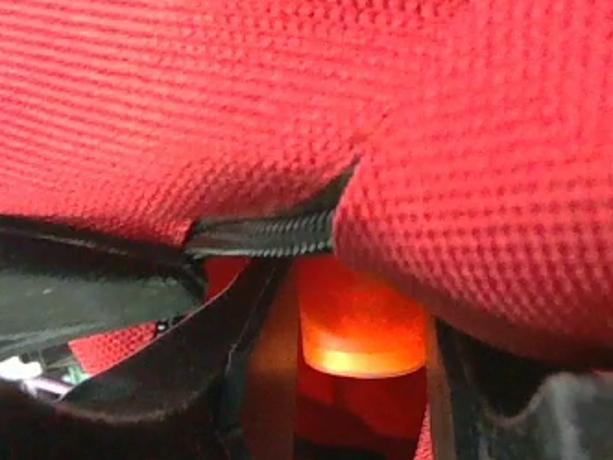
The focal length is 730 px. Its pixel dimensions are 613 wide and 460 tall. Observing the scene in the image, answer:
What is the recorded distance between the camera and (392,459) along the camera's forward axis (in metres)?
0.181

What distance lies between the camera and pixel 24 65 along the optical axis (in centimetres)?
8.1

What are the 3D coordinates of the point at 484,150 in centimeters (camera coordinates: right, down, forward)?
(1.5, -0.7, 6.1)

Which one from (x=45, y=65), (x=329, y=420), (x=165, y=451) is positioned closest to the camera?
(x=165, y=451)

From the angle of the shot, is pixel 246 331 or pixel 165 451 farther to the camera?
pixel 246 331

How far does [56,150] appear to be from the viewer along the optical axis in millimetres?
85

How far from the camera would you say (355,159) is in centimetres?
7.3

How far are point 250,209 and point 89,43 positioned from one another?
0.026m

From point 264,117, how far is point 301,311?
65 millimetres

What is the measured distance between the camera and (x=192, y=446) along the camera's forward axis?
6.6 cm

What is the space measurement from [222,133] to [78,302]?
0.137ft

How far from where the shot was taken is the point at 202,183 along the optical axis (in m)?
0.083

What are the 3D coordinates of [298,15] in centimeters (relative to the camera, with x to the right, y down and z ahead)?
(-0.1, -2.1, 6.8)

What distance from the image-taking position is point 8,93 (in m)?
0.083

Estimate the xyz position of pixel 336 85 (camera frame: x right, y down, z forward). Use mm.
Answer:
(3, -14, 70)

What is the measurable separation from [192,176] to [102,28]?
0.018 metres

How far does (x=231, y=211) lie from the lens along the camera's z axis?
0.091m

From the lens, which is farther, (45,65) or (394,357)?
(394,357)

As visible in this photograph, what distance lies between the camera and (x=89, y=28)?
0.075 metres

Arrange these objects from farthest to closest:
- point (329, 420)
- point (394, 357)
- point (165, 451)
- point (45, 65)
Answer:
point (329, 420) → point (394, 357) → point (45, 65) → point (165, 451)
